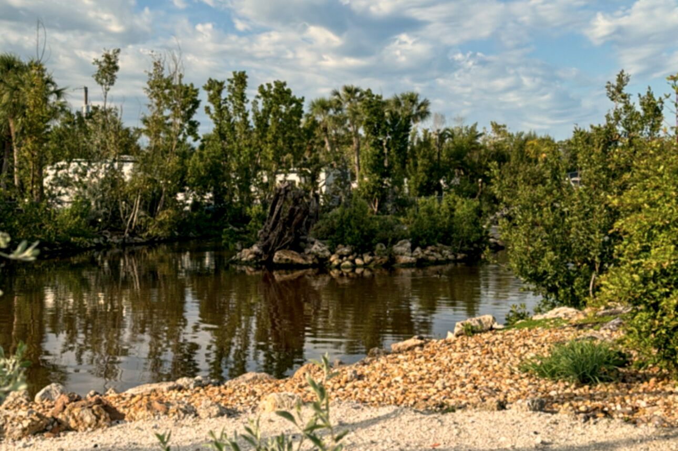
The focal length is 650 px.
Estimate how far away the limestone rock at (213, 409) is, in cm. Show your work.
Endpoints: (197, 414), (225, 409)
Actual size ≈ 28.4 cm
Apparent size = sqrt((225 - 197)^2 + (414 - 409)^2) = 28 px
Depth = focal length * actual size / apparent size = 650 * 28.4 / 28 = 659.3 cm
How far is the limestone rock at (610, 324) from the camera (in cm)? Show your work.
Endpoints: (601, 328), (620, 318)
Actual size ≈ 32.5 cm
Apparent size = sqrt((620 - 601)^2 + (328 - 318)^2) = 21 px
Depth = focal length * actual size / apparent size = 650 * 32.5 / 21 = 1006.0 cm
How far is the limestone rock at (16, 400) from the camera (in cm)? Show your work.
Endpoints: (0, 404), (29, 398)
Actual size ≈ 36.5 cm
Apparent size = sqrt((29 - 0)^2 + (404 - 398)^2) = 30 px
Depth = focal length * actual size / apparent size = 650 * 36.5 / 30 = 790.8 cm
